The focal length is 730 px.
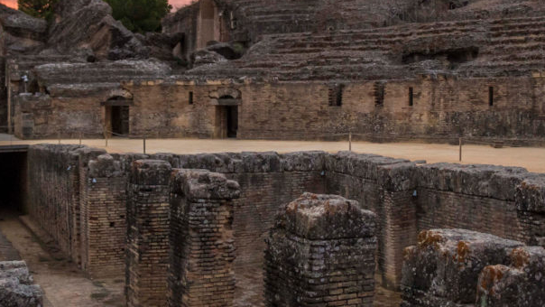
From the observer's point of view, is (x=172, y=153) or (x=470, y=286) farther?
(x=172, y=153)

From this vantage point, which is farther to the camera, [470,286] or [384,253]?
[384,253]

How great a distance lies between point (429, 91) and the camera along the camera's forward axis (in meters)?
19.7

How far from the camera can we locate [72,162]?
14.8 metres

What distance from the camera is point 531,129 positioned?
17759mm

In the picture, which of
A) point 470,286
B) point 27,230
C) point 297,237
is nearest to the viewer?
point 470,286

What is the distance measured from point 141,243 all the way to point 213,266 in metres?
2.19

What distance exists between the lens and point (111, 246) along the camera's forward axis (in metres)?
13.6

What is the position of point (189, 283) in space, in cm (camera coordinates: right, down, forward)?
(-101, 159, 916)

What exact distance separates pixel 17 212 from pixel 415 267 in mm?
18785

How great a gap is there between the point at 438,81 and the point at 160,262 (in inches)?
432

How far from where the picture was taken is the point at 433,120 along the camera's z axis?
771 inches

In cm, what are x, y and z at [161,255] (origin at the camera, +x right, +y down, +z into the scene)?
(-163, 150, 1112)

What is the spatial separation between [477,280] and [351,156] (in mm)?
8400

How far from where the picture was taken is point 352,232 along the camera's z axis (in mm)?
6724

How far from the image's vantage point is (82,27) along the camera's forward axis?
3554 centimetres

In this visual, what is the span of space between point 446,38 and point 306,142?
579 cm

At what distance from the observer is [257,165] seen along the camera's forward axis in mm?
13709

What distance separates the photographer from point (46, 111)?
914 inches

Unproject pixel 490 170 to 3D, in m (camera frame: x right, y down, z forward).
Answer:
(3.09, 0.24, 10.27)

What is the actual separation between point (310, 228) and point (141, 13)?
167 ft

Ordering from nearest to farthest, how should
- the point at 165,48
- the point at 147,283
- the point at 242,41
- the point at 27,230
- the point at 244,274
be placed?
1. the point at 147,283
2. the point at 244,274
3. the point at 27,230
4. the point at 242,41
5. the point at 165,48

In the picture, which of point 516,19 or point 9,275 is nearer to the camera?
point 9,275
